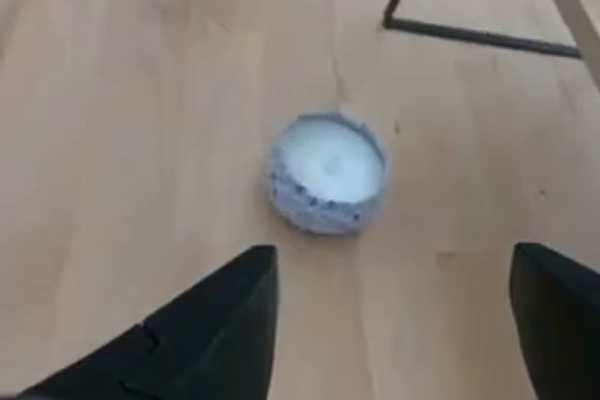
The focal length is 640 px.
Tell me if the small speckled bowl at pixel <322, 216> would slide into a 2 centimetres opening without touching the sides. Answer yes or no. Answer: no
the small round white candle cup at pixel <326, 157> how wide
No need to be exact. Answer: around 6 centimetres
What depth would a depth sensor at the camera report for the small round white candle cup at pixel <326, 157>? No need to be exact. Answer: around 32 centimetres
